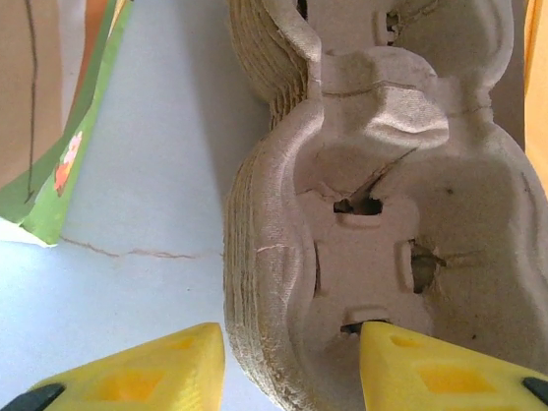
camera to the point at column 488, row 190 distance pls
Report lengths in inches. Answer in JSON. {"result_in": 5.4}
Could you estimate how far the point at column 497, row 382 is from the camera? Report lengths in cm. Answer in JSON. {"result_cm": 6.2}
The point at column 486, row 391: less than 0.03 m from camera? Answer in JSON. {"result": false}
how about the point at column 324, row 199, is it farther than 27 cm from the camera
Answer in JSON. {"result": false}
